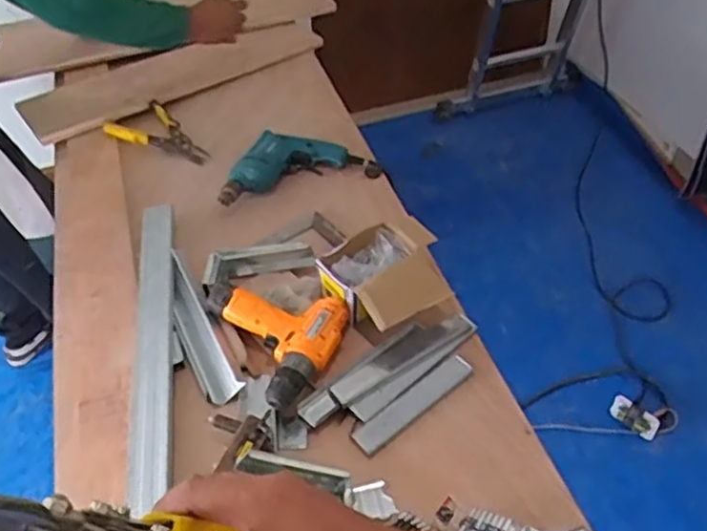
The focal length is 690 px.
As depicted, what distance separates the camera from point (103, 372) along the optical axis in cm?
98.2

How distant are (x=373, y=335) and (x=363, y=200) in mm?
318

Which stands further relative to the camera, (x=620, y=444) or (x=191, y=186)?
(x=620, y=444)

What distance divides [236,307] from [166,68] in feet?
2.699

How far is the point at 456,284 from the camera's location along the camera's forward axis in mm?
2111

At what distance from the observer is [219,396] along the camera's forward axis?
0.934 meters

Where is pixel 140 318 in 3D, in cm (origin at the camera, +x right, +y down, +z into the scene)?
(-31.9, 8.0, 103.5)

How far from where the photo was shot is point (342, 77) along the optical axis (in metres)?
2.779

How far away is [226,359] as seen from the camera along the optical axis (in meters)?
0.970

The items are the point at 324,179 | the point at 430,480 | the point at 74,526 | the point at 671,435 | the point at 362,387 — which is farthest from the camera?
the point at 671,435

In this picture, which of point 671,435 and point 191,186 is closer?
point 191,186

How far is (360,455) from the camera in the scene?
2.866ft

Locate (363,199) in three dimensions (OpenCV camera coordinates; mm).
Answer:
(17, -119, 1240)

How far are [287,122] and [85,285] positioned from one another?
0.550 m

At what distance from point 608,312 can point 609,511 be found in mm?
551

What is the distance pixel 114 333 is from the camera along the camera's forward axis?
102.9 cm

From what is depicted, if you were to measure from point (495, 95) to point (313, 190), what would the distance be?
164.9 centimetres

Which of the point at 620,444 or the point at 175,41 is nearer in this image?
the point at 175,41

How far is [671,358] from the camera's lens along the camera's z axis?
178.3cm

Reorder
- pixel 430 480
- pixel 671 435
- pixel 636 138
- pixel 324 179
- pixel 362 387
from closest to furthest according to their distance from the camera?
pixel 430 480 < pixel 362 387 < pixel 324 179 < pixel 671 435 < pixel 636 138

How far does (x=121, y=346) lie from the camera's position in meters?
1.010

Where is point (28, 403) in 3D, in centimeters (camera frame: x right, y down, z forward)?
(-88.9, 37.7, 188.1)

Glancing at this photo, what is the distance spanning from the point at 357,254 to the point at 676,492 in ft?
3.417
